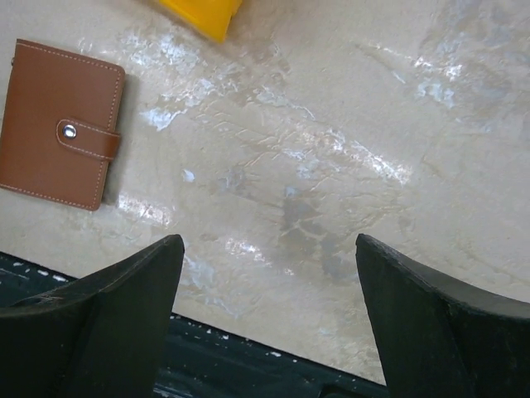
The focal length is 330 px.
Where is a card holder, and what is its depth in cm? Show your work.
Pixel: (60, 140)
Opposite edges: (43, 198), (76, 54)
Apparent span = sqrt((76 - 43)**2 + (198 - 54)**2) = 148 px
Real span ~ 10.3 cm
Depth = focal length * real span / apparent span = 330 * 10.3 / 148 = 23.0 cm
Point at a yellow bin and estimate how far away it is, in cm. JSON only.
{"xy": [210, 16], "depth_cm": 19.0}
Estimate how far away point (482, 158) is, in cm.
23.7
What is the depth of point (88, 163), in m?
0.228
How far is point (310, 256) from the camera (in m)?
0.250
